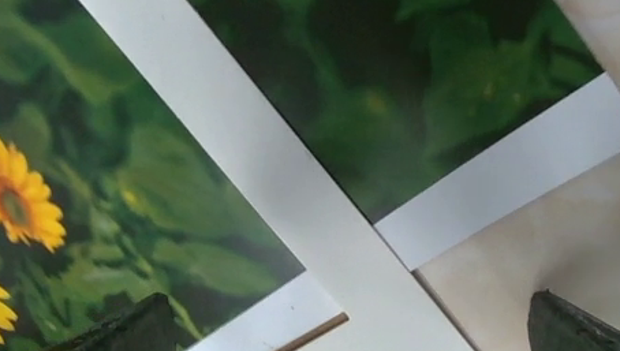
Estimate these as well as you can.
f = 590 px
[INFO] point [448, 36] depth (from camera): 128 mm
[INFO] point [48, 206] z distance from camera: 205 mm
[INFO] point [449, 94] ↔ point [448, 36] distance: 13 mm
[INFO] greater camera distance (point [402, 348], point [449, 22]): point [402, 348]
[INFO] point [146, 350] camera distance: 126 mm
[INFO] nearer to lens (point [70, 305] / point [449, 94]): point [449, 94]
